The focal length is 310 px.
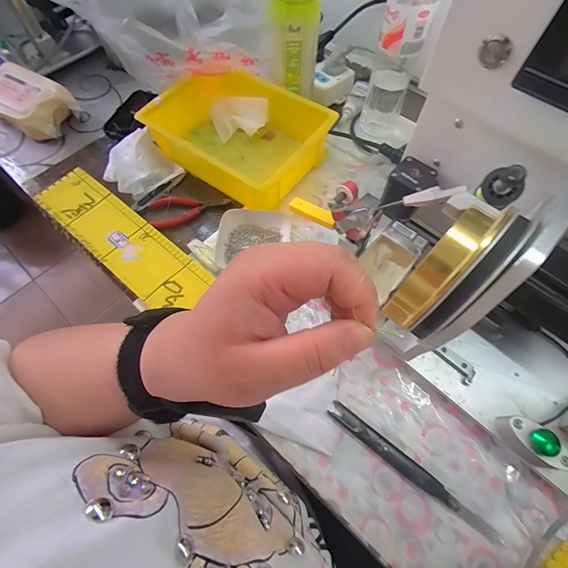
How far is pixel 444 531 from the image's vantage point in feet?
0.98

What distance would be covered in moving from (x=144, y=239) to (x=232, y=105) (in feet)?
0.87

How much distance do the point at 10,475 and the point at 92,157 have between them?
50.0cm

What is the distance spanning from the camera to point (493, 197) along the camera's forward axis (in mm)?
235

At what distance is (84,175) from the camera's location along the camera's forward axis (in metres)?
0.48

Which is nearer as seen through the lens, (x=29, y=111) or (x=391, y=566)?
(x=391, y=566)

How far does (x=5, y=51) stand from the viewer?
548mm

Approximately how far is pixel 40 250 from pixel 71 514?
164.0cm

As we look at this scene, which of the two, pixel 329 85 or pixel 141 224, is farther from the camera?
pixel 329 85

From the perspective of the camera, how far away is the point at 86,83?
0.60 meters

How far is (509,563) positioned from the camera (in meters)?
0.28

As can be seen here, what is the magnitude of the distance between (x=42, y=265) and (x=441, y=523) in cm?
183.8

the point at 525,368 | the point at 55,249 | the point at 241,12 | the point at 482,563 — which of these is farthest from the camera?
the point at 55,249

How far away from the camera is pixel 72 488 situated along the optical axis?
0.17 meters

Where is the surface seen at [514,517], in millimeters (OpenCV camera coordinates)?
(219, 223, 299)

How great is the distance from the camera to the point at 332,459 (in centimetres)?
32.1

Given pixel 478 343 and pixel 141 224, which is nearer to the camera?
pixel 478 343

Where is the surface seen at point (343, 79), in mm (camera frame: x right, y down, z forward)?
(102, -348, 533)

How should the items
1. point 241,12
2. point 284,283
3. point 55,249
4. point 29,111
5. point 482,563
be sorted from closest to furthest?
point 284,283 < point 482,563 < point 241,12 < point 29,111 < point 55,249

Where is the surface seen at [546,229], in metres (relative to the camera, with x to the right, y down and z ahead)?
(0.163, -0.034, 0.194)

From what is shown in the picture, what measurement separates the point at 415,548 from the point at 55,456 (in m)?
0.32

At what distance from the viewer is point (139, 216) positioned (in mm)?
444

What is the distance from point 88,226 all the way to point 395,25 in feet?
1.57
